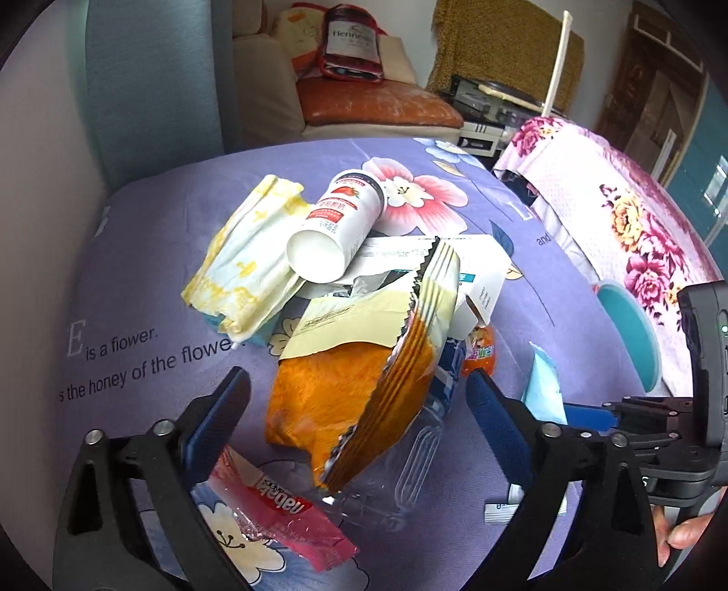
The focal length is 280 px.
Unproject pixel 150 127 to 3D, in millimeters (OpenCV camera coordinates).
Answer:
(-324, -266, 289)

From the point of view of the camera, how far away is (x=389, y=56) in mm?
960

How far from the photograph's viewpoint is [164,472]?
0.046 metres

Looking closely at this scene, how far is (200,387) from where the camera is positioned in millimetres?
169

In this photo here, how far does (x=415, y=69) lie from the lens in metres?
1.187

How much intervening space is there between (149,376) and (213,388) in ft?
0.196

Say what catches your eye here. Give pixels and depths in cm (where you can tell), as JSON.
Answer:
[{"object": "pink wrapper", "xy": [277, 508], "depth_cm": 8.8}, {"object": "crumpled yellow-and-white wrapper", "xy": [248, 254], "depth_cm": 18.9}, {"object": "small orange jelly cup", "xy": [479, 350], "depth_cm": 18.8}, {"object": "white carton", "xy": [473, 272], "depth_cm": 14.3}, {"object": "orange bag", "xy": [364, 382]}, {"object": "purple cloth", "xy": [150, 254], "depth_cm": 22.9}]

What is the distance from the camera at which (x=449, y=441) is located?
0.164m

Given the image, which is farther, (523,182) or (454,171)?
(523,182)

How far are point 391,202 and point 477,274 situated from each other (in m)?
0.192

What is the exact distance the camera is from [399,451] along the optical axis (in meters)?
0.109

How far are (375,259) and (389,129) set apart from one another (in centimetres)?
87.4

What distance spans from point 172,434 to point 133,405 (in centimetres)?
15.2

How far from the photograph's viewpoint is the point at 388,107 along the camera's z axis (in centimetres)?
82.2

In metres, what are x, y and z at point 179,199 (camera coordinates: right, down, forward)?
(-0.217, -0.118, 0.280)

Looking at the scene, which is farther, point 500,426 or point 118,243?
point 118,243

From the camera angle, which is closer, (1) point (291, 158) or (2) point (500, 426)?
(2) point (500, 426)

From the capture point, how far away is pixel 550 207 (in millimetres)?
593
